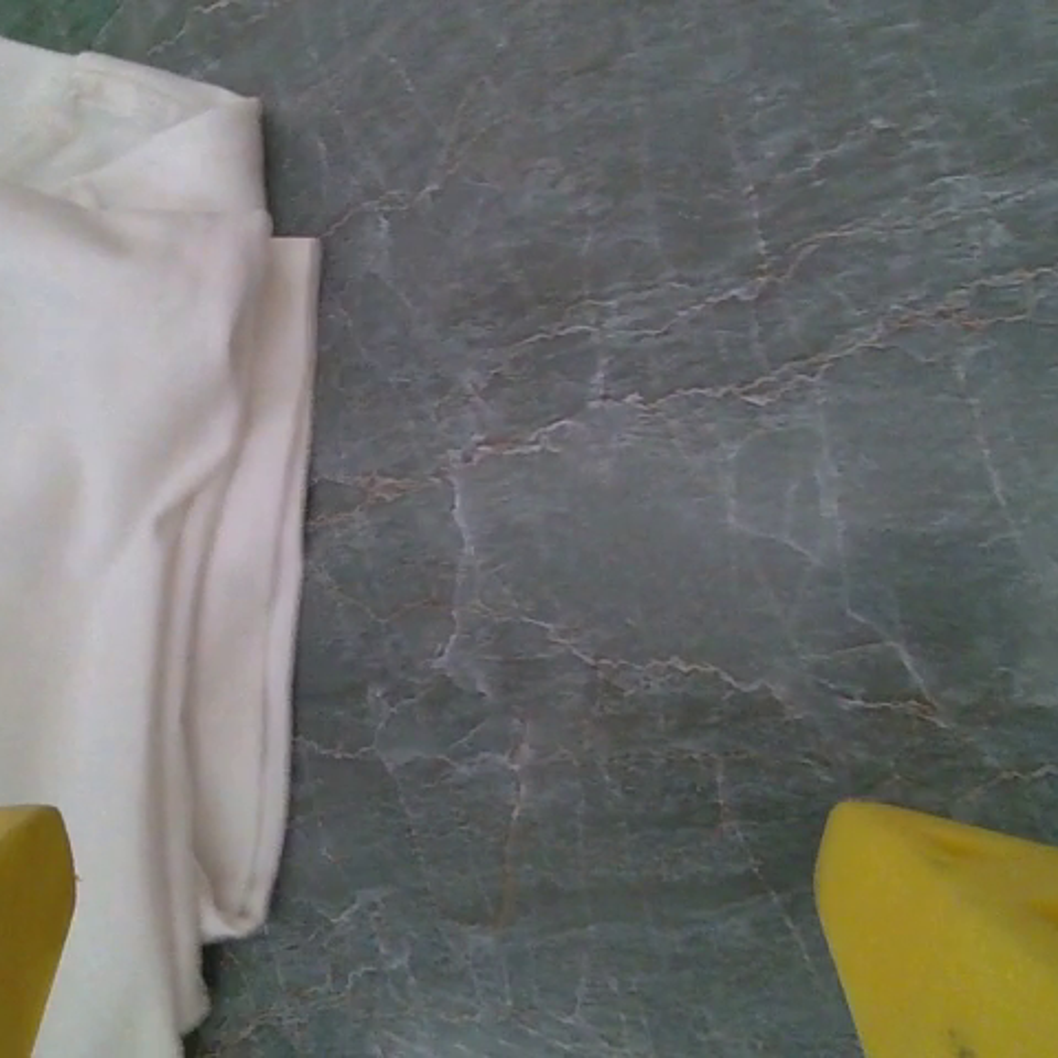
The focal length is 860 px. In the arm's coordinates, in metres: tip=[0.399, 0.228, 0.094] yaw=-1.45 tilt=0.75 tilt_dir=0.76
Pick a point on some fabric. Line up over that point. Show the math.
Fabric: at (23, 314)
Going straight down, the gripper lands at: (638, 758)
Offset right in the picture ~ -0.121 m
Offset up in the picture ~ 0.092 m
Picture right, in the arm's axes = (cos(yaw), sin(yaw)) = (cos(-1.45), sin(-1.45)) = (0.121, -0.993)
Picture up, in the arm's axes = (-sin(yaw), cos(yaw)) = (0.993, 0.121)
Move = offset right * picture right + offset up * picture up = -0.121 * (0.121, -0.993) + 0.092 * (0.993, 0.121) = (0.077, 0.131) m
Target = tip + move = (0.399, 0.228) + (0.077, 0.131) = (0.476, 0.359) m
Distance to move = sqrt(0.077**2 + 0.131**2) = 0.152 m
Lined up before moving (within 0.02 m)? 0.152 >= 0.02, so no
